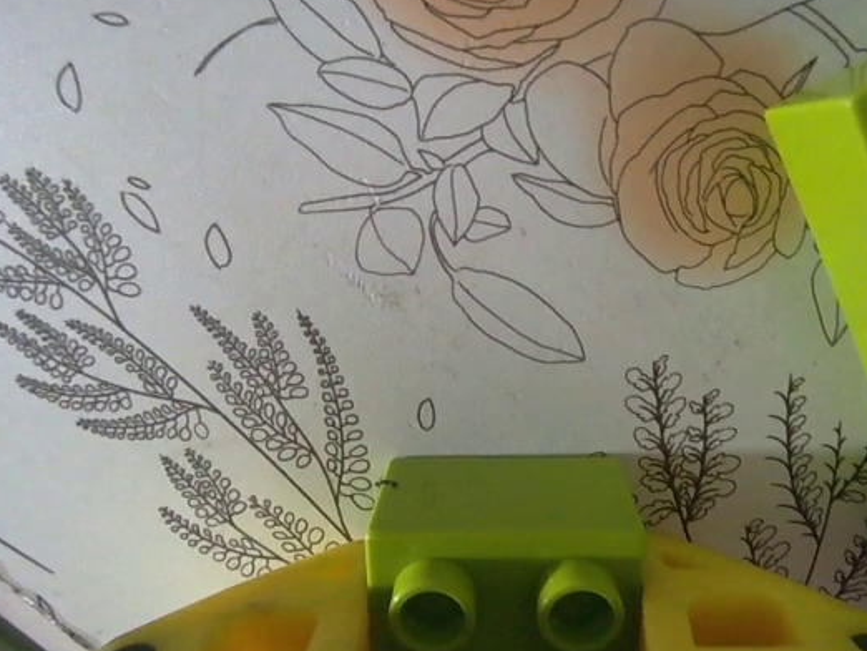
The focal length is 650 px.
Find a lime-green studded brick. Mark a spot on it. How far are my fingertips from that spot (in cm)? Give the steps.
Where the fingertips would meet: at (499, 567), depth ≈ 9.3 cm
Lime-green studded brick: at (507, 560), depth ≈ 7.4 cm
Forward = object depth - fingertip depth = 7.4 - 9.3 = -1.9 cm
Right of the fingertips ≈ 0.1 cm
Down from the fingertips ≈ -0.8 cm
Straight-line distance = sqrt(forward^2 + right^2 + down^2) = sqrt((-1.9)^2 + 0.1^2 + (-0.8)^2) = 2.1 cm
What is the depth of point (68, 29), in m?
0.07
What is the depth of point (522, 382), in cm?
8.7
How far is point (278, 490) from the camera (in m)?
0.09
